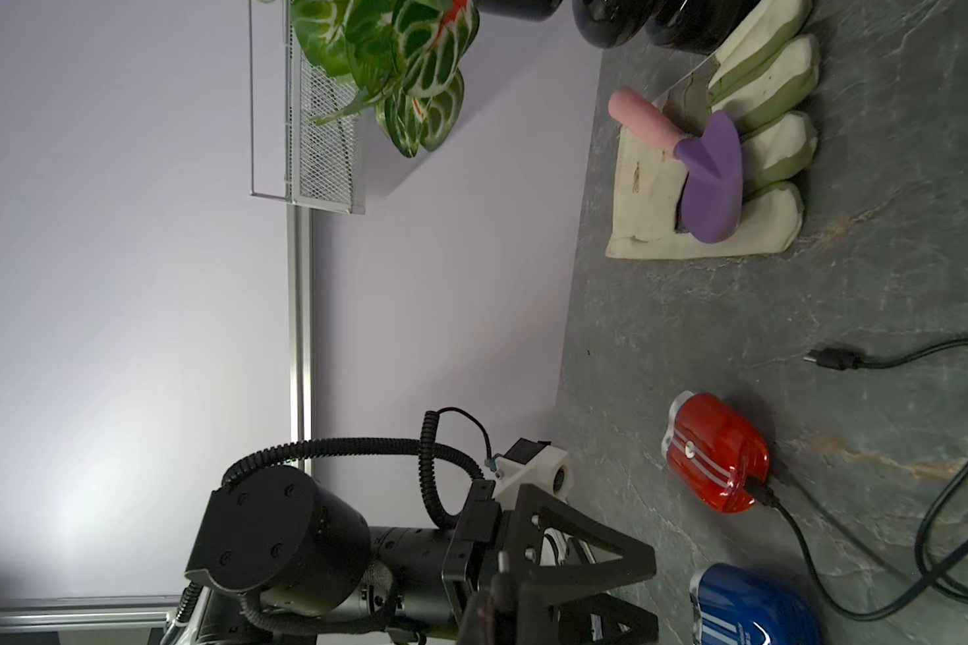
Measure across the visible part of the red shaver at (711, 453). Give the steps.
Physical size ≈ 5.0 cm
Edge pixels: (684, 481), (745, 420)
Size in the image = √((745 - 684)² + (481 - 420)²) = 86 px
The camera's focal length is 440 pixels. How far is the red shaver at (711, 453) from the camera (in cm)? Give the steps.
Depth = focal length · physical size / size in the image = 440 · 5.0 / 86 = 25.6 cm
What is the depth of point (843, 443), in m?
0.212
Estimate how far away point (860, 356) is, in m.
0.205
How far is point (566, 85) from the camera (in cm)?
58.9
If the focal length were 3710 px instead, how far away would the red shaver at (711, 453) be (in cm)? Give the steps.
Depth = focal length · physical size / size in the image = 3710 · 5.0 / 86 = 215.7 cm
